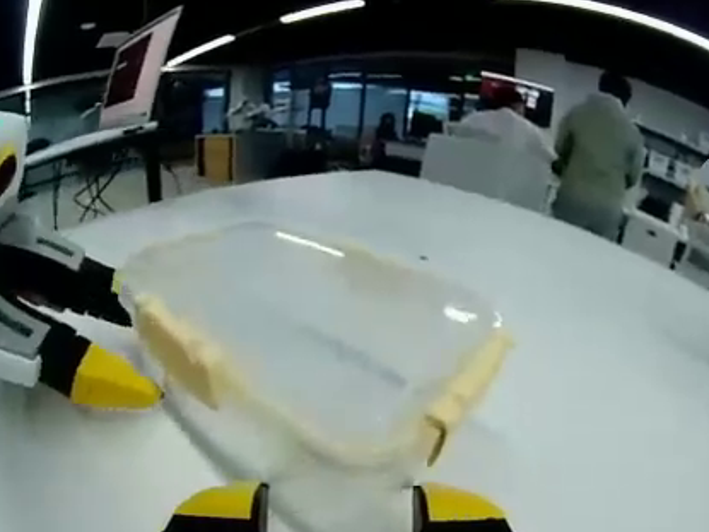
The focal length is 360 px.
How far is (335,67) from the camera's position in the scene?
16.733ft

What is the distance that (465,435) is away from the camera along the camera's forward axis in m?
0.173

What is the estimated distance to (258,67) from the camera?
5238mm

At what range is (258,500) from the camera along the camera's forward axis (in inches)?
3.28

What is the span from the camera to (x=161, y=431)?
15.1cm

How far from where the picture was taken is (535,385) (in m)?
0.217

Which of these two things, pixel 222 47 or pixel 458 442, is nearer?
pixel 458 442

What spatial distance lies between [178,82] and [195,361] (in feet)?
20.574

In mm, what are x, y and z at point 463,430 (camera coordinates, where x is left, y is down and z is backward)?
(-61, 87, -177)

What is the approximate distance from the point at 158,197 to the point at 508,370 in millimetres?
838

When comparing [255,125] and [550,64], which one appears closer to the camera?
[550,64]

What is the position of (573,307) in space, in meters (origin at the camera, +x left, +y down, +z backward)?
(-0.239, 0.035, -0.342)

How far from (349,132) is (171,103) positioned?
2900 mm

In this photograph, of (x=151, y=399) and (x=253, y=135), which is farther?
(x=253, y=135)

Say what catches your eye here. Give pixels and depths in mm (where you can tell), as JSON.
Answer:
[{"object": "latch", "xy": [181, 348], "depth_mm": 120}, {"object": "container", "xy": [318, 339]}]

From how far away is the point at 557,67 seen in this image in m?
4.176

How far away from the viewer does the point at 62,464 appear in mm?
117

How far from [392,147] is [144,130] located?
4.861 m
